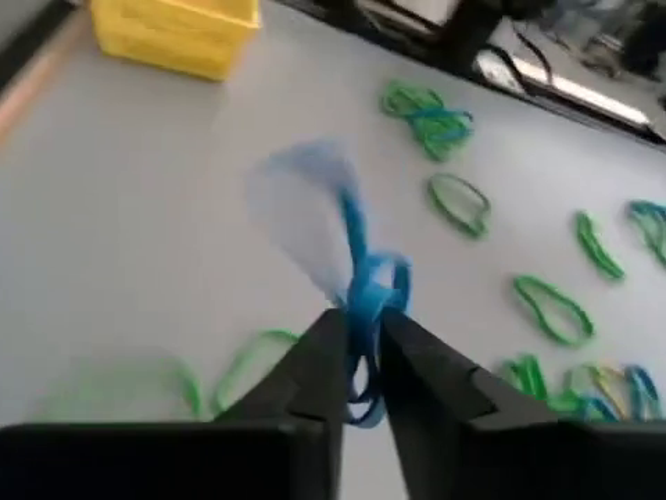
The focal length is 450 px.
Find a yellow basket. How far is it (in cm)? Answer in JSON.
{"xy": [182, 35], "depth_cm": 31.6}
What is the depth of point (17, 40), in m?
0.297
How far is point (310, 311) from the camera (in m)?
0.252
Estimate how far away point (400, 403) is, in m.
0.086
